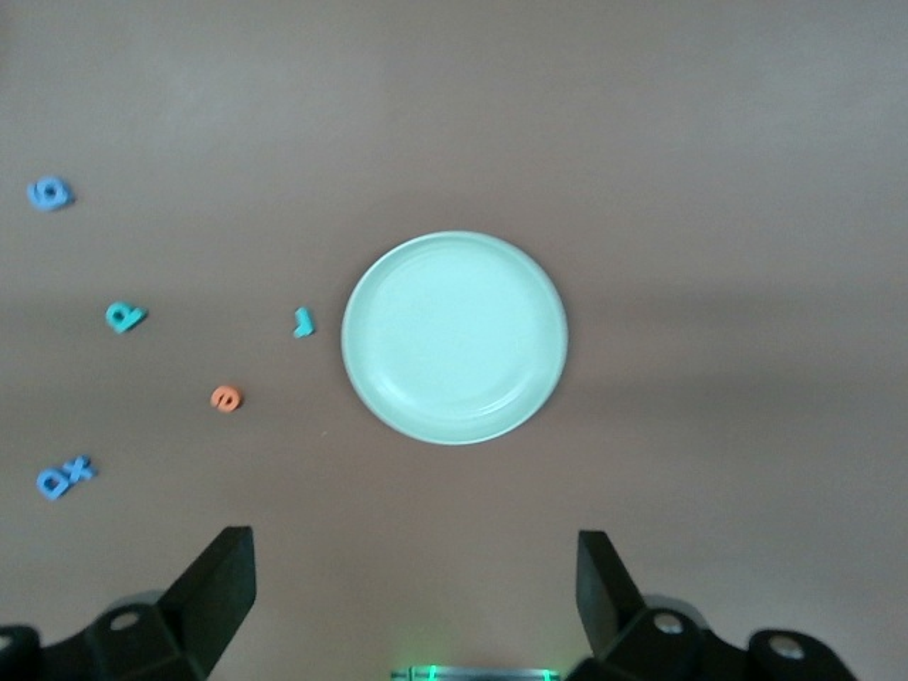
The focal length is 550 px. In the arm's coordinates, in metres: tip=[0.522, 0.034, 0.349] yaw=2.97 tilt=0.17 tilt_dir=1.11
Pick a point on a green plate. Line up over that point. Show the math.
Green plate: at (456, 338)
Going straight down, the gripper lands at: (460, 302)
Error right in the image ≈ -0.004 m
Error up in the image ≈ -0.034 m
Image right, in the arm's axes = (cos(yaw), sin(yaw)) = (cos(2.97), sin(2.97)) = (-0.985, 0.171)
Image up, in the arm's axes = (-sin(yaw), cos(yaw)) = (-0.171, -0.985)
Move = error right × image right + error up × image up = -0.004 × (-0.985, 0.171) + (-0.034) × (-0.171, -0.985) = (0.010, 0.033) m
Target = tip + move = (0.522, 0.034) + (0.010, 0.033) = (0.532, 0.067) m
Distance to move = √(0.010² + 0.033²) = 0.034 m
Lined up already (within 0.02 m)? 0.034 ≥ 0.02, so no
